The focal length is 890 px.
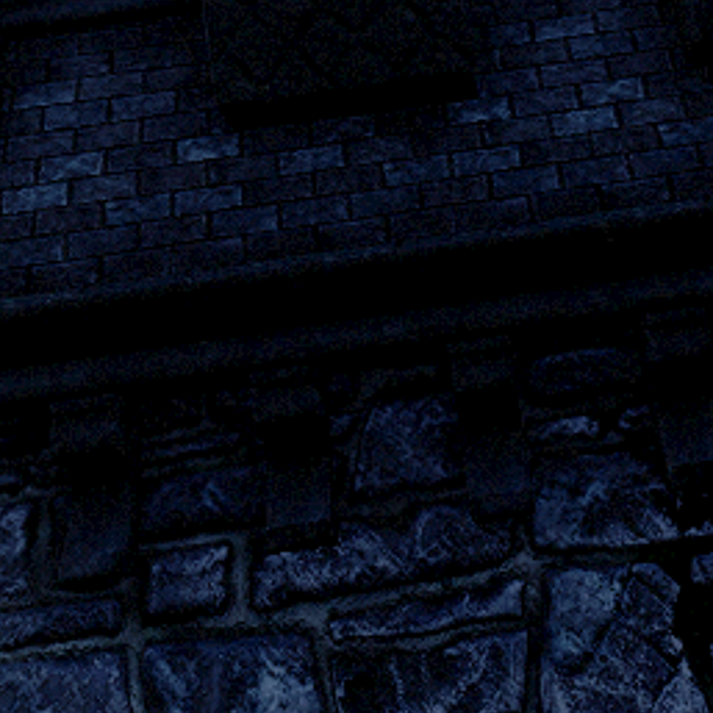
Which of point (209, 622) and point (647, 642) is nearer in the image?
point (647, 642)

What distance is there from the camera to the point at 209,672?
4847 millimetres

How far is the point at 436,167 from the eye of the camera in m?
4.62

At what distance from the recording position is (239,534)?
16.2 feet

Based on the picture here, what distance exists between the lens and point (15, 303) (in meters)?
4.78

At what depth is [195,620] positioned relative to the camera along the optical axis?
16.1ft

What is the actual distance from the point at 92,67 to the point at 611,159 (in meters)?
2.97

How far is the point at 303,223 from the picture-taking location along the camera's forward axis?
184 inches

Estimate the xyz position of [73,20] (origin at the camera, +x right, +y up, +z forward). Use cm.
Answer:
(-163, 195, 505)

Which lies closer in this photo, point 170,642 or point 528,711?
point 528,711

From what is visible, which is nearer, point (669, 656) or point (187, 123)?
point (669, 656)

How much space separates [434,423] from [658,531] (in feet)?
4.11

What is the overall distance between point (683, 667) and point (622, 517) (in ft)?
2.30

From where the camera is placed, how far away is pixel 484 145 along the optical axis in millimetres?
4598

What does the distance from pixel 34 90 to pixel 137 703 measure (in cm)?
319

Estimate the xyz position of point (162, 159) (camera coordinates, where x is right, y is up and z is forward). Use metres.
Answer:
(-1.05, 1.10, 4.88)

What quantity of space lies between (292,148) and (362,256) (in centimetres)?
76

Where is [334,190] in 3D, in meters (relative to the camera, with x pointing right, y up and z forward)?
(-0.12, 0.91, 4.69)

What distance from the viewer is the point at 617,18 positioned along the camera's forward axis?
15.1ft

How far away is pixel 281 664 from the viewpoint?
480 centimetres

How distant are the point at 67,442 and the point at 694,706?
3244 mm
